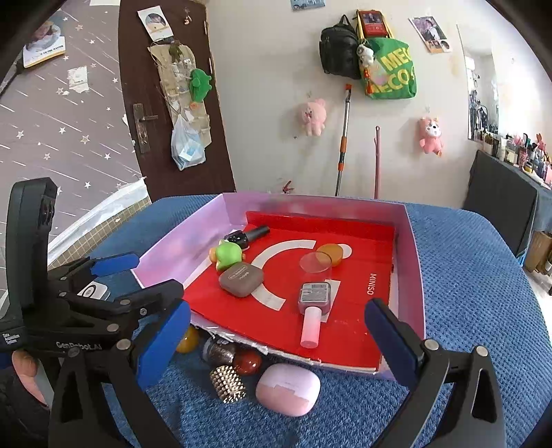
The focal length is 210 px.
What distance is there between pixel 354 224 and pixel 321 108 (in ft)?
3.575

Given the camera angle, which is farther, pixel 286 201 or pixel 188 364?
pixel 286 201

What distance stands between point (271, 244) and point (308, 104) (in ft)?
3.687

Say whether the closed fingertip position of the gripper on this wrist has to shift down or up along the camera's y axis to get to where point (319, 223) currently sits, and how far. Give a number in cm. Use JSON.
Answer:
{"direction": "up", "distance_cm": 6.1}

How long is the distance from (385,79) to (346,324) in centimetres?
121.9

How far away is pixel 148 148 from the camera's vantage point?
0.830 m

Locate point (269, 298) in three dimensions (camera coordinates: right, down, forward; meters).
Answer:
(-0.009, 0.072, 0.251)

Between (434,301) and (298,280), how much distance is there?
18.2 centimetres

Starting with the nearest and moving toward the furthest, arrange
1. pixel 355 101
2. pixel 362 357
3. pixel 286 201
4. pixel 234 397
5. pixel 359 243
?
pixel 234 397 < pixel 362 357 < pixel 359 243 < pixel 286 201 < pixel 355 101

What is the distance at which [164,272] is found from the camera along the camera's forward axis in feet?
0.902

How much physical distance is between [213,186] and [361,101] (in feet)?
3.734

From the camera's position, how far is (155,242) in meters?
0.407

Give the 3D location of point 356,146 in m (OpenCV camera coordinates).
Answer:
(0.509, -0.595, 1.190)

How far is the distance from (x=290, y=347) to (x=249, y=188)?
157.8 cm

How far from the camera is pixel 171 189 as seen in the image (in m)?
1.030

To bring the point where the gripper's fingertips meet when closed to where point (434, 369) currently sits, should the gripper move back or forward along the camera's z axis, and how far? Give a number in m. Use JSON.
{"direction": "back", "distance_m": 0.081}

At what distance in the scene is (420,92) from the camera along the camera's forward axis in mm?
825

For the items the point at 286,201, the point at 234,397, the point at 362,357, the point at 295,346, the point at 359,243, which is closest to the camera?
the point at 234,397

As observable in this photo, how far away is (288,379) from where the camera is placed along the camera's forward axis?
147 mm

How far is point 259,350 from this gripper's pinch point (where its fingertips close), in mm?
71

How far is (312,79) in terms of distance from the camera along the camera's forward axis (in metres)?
1.024

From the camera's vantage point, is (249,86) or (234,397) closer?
(234,397)

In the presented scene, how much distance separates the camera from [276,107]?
47.58 inches

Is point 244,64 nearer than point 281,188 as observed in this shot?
Yes

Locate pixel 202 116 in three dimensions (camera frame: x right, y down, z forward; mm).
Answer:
(-465, -765, 1103)

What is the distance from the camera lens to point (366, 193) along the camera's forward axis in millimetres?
1349

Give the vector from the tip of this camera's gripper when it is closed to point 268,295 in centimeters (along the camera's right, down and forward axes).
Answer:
(-1.1, 3.3, 12.5)
